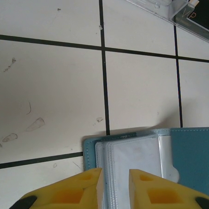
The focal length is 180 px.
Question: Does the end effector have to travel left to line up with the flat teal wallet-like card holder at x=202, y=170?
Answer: No.

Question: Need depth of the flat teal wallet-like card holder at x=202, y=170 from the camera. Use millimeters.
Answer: 181

